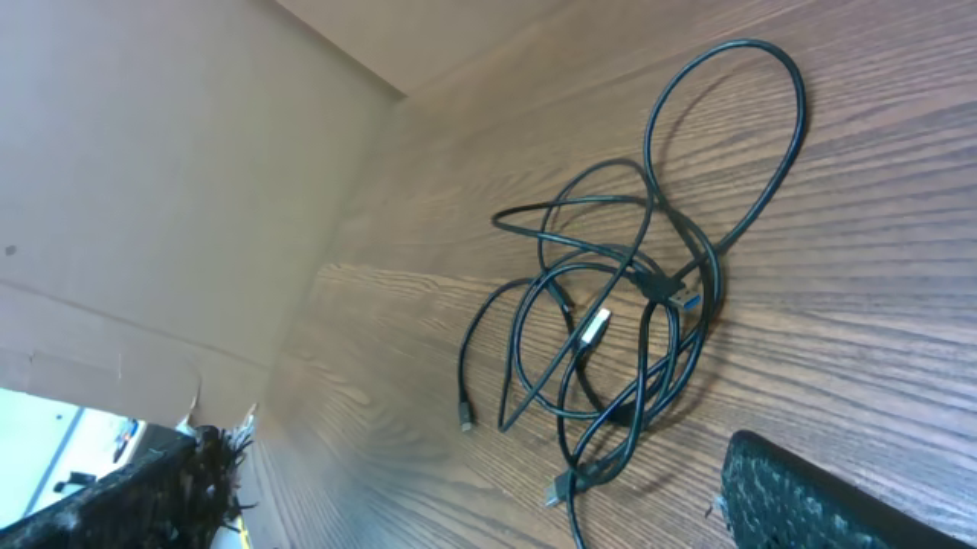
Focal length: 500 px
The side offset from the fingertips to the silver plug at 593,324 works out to 76 mm to the right.
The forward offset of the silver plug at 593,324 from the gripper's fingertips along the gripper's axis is 237 mm.
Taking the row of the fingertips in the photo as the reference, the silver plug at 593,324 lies above it.
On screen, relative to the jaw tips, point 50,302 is higher.
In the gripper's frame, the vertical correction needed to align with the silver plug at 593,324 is 111 mm down.
